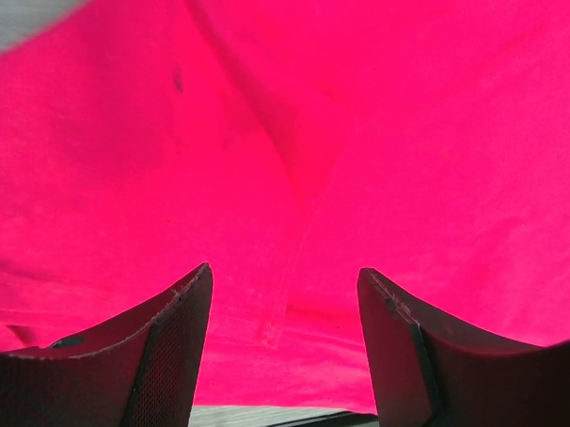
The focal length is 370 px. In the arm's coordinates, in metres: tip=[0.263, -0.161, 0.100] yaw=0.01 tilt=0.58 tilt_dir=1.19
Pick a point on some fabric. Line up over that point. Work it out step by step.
Fabric: at (292, 145)
Going straight down, the gripper lands at: (255, 210)
Gap right in the picture ≈ 0.023 m
Gap up in the picture ≈ 0.040 m
Picture right, in the arm's axes = (cos(yaw), sin(yaw)) = (cos(0.01), sin(0.01)) = (1.000, 0.010)
Picture up, in the arm's axes = (-sin(yaw), cos(yaw)) = (-0.010, 1.000)
Move = gap right × picture right + gap up × picture up = 0.023 × (1.000, 0.010) + 0.040 × (-0.010, 1.000) = (0.023, 0.040) m
Goal = tip + move = (0.263, -0.161) + (0.023, 0.040) = (0.286, -0.121) m
Length of the move = √(0.023² + 0.040²) = 0.046 m
Already lined up (within 0.02 m)? 0.046 ≥ 0.02, so no
